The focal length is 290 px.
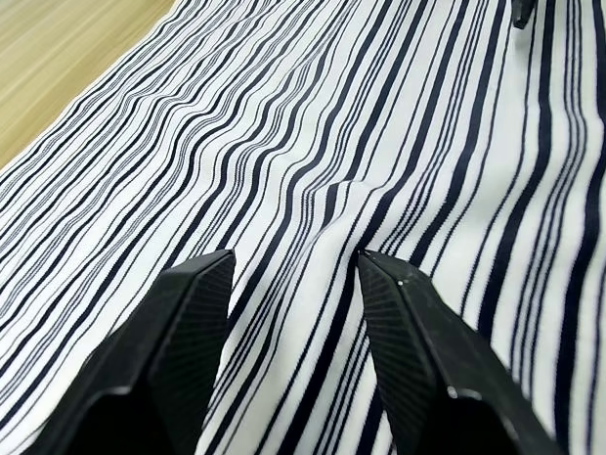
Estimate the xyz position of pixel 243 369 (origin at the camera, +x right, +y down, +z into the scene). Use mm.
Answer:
(-20, 47, 95)

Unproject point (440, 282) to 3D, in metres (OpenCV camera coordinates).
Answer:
(0.043, 0.017, 0.092)

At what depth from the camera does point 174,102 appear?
19.4cm

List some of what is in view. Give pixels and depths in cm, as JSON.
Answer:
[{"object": "cloth", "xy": [379, 139], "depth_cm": 13.7}]

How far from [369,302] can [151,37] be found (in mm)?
292

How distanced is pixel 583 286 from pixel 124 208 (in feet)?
0.61

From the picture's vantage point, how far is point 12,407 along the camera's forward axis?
0.11 metres

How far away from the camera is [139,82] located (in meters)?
0.22

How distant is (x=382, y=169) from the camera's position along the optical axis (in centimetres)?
12.6

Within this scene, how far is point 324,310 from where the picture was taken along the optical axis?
9.9 centimetres

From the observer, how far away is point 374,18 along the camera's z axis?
0.611ft

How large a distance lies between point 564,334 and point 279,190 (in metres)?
0.11

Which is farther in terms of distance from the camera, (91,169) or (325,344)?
(91,169)

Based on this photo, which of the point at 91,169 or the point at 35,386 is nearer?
the point at 35,386

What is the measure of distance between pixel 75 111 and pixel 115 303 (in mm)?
171

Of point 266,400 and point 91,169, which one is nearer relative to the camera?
point 266,400

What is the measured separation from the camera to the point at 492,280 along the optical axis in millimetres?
88

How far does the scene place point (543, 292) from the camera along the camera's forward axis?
0.08m
